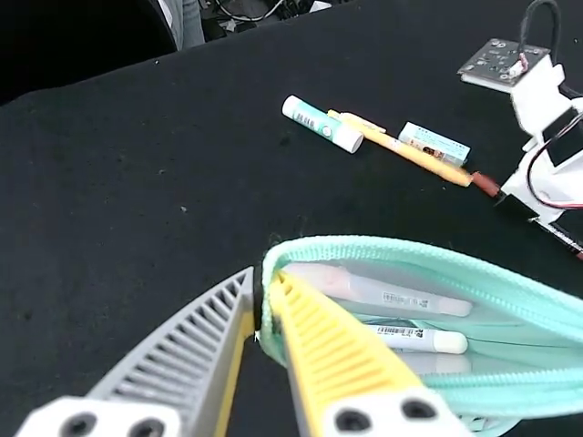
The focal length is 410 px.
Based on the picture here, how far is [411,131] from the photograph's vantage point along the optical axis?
323 millimetres

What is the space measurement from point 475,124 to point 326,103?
0.118 m

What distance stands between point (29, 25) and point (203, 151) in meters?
0.211

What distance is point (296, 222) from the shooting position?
30.7cm

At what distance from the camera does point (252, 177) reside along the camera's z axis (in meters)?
0.321

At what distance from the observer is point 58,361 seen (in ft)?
0.923

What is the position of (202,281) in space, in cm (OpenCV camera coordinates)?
(-5.6, 4.9, 29.5)

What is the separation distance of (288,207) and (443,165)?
0.121 meters

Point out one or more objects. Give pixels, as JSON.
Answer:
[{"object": "pouch", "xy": [474, 278]}]

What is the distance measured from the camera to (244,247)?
30.3cm

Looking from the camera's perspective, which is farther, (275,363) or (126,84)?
(126,84)

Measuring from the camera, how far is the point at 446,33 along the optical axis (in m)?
0.358

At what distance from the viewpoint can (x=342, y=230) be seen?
304 millimetres

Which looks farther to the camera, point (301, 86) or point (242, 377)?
point (301, 86)

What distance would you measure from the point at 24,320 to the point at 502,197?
354 millimetres

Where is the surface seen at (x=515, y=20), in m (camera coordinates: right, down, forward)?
(0.203, -0.167, 0.360)

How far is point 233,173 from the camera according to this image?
322mm
